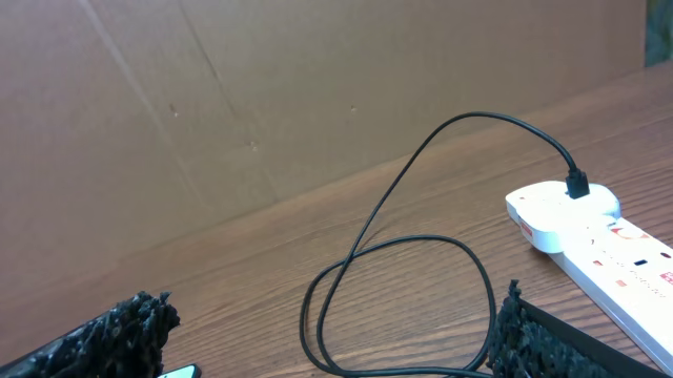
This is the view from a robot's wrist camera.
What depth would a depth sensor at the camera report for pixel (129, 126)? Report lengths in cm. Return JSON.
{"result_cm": 60.6}
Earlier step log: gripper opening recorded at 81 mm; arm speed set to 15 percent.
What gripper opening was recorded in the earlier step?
The recorded gripper opening was 81 mm.
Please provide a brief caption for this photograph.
A cable runs from a plug on a power strip across a wood-grain surface.
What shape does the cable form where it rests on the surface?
A rounded loop
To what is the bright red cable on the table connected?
The cable is black rather than red, and it is connected to a white plug on the power strip.
